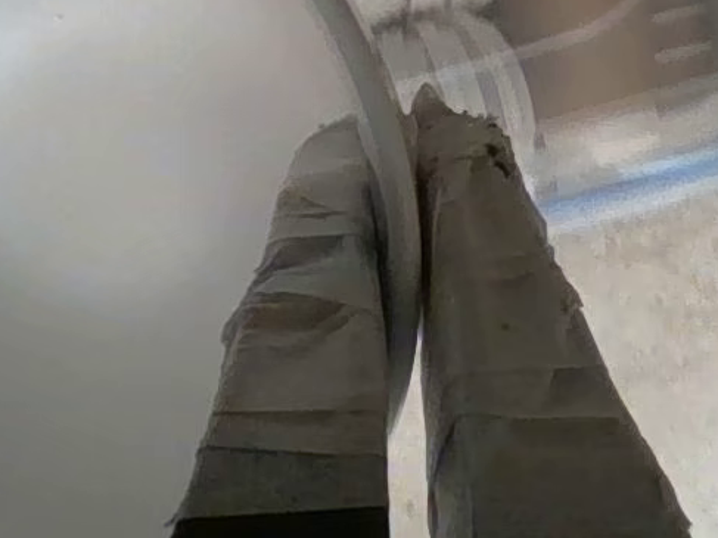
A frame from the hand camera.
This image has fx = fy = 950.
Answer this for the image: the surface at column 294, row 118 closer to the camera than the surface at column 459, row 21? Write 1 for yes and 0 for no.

1

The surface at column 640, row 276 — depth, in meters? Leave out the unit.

0.660

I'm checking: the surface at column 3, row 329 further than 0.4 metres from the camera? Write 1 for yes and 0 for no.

0

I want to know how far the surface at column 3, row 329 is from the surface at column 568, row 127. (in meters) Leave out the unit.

0.262

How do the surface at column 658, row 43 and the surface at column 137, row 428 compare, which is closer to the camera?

surface at column 137, row 428

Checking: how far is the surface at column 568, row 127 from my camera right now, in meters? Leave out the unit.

0.371

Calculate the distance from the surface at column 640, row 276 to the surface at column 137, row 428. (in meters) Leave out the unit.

0.556

